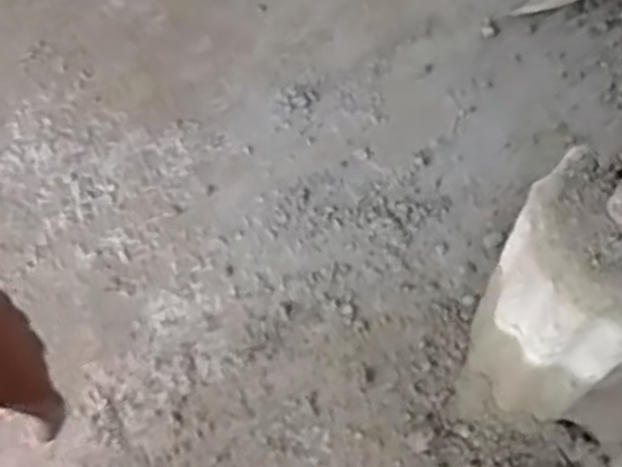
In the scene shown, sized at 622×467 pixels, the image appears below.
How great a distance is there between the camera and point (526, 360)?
1.164 metres

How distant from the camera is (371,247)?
1.533 m

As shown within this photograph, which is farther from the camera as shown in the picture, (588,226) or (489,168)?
(489,168)

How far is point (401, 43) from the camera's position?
1704 millimetres

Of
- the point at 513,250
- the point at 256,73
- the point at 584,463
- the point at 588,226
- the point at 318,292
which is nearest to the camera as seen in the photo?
the point at 588,226

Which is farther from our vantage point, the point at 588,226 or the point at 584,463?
the point at 584,463

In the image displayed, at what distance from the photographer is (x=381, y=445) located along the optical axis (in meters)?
1.389

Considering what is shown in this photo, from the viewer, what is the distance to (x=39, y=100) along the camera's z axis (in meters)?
1.684

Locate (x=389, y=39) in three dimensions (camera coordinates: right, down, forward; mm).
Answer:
(155, -382, 1705)

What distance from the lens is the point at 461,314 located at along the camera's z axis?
1.469m

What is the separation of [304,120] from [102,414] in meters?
0.638

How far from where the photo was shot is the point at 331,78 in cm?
167.8

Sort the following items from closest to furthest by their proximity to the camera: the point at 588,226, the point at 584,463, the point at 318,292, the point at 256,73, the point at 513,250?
1. the point at 588,226
2. the point at 513,250
3. the point at 584,463
4. the point at 318,292
5. the point at 256,73

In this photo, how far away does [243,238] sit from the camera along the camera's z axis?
155.2 cm

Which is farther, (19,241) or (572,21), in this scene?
(572,21)

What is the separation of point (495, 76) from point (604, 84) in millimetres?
209

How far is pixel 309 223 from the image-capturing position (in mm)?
1552

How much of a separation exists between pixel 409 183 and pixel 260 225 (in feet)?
0.934

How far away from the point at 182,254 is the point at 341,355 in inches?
13.20

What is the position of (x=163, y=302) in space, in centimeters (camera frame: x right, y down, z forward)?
(-25.5, 11.9, 151.2)

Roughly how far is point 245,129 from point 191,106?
0.389 ft

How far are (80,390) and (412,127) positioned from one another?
759 mm

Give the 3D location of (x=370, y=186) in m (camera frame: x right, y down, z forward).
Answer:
(0.109, -0.085, 1.585)
